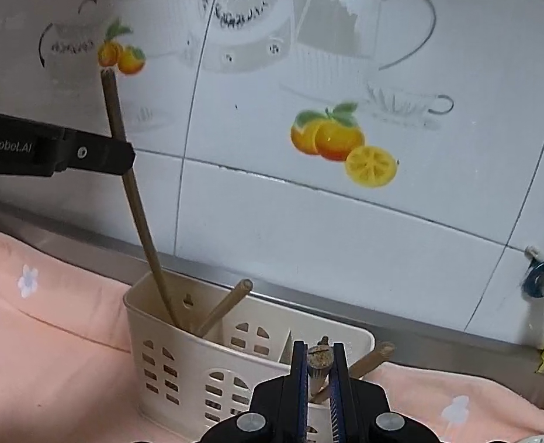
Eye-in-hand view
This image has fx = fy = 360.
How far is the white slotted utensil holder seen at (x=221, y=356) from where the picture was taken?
The white slotted utensil holder seen at (x=221, y=356) sits about 0.237 metres away.
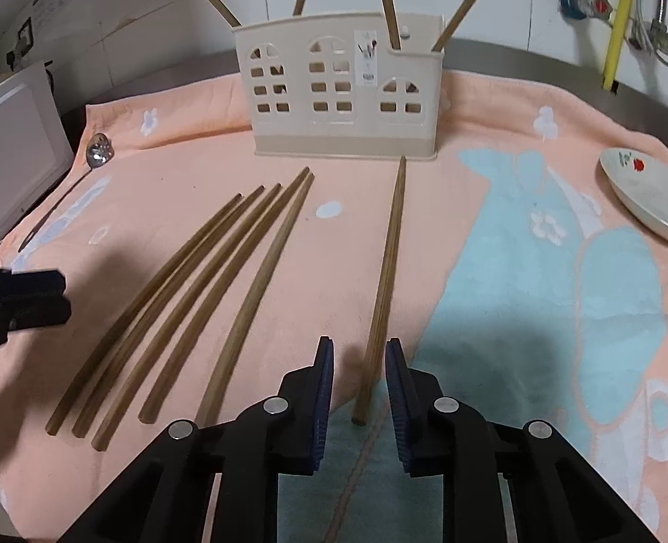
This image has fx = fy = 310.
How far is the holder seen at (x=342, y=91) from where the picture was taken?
The holder seen at (x=342, y=91) sits about 0.244 metres away.
